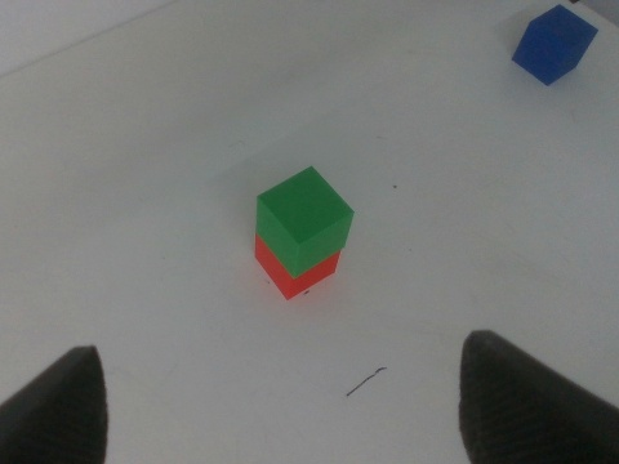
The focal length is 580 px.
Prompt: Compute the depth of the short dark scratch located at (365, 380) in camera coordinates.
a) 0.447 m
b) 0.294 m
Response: a

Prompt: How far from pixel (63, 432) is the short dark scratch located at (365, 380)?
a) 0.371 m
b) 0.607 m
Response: a

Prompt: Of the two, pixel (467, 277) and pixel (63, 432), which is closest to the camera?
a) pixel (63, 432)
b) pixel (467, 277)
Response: a

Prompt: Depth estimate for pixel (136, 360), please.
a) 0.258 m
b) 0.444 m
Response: b

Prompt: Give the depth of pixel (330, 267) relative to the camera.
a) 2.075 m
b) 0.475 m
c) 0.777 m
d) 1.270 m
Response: b

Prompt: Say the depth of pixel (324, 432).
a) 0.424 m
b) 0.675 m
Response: a

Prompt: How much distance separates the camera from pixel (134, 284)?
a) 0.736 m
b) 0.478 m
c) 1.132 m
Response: b

